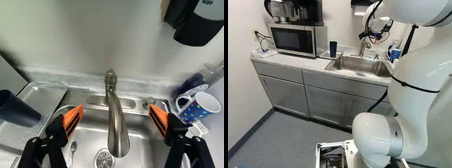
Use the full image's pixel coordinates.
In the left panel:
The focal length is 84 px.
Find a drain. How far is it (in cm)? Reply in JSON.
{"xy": [104, 159], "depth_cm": 46.3}
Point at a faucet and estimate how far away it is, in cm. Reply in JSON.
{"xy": [118, 129], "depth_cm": 18.0}
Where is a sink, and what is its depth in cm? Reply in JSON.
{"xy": [136, 122], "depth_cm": 48.1}
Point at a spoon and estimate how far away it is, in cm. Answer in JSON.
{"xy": [73, 147], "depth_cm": 47.5}
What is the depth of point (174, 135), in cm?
10.8
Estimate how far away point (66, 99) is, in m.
0.45
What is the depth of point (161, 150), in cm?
38.5
